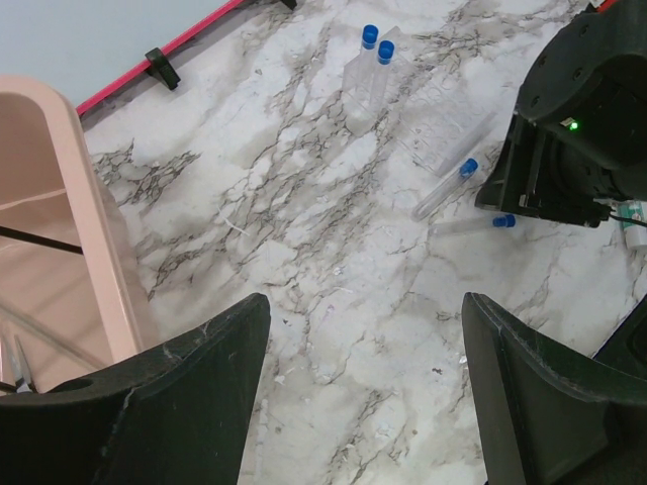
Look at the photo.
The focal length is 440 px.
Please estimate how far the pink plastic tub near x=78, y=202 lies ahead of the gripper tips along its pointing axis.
8.1cm

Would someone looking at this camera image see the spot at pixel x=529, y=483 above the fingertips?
No

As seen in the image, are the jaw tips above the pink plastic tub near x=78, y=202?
No

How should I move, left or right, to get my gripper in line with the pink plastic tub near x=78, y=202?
Left

